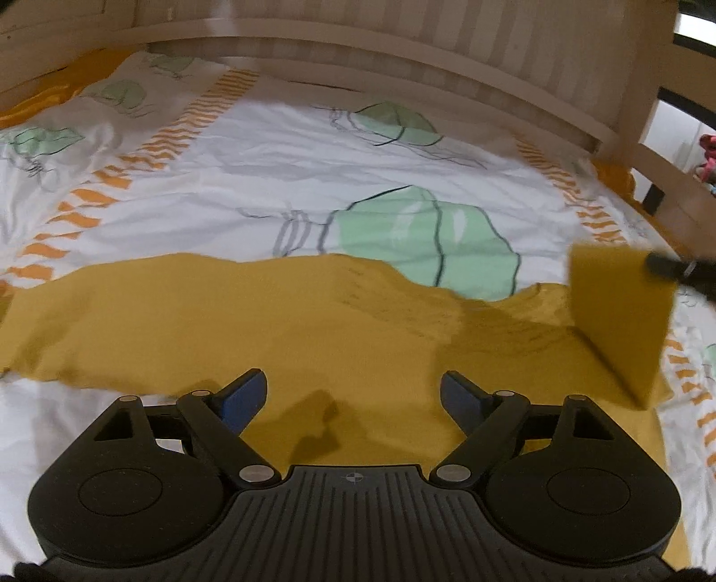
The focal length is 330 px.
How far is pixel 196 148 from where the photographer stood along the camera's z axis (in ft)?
1.462

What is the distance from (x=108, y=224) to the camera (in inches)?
10.96

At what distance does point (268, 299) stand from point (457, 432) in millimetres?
167

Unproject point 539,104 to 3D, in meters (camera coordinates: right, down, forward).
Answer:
(0.622, -0.655, 0.856)

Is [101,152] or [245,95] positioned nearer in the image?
[101,152]

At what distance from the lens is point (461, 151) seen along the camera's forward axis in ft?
2.110

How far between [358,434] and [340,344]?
68mm

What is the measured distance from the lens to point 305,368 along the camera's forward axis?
213mm

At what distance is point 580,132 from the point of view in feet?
2.998

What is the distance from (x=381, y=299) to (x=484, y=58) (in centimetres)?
101.3

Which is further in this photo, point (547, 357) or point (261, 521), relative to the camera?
point (547, 357)

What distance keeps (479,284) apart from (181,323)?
0.908ft

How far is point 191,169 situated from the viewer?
380 millimetres

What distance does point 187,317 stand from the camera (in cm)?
21.9

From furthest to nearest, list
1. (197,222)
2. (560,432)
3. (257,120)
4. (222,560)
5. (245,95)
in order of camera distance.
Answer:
(245,95) → (257,120) → (197,222) → (560,432) → (222,560)

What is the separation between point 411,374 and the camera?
0.225 meters

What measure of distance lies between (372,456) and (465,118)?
948 millimetres

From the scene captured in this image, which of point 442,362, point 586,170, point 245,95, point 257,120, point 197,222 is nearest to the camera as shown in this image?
point 442,362

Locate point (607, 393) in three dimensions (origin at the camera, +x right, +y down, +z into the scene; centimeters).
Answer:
(23.6, 8.8, 23.7)

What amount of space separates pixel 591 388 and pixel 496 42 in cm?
107.1

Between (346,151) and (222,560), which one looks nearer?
(222,560)

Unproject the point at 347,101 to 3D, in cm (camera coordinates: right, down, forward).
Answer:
(-1.7, -49.5, 73.4)

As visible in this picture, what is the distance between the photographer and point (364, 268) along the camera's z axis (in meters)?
0.305
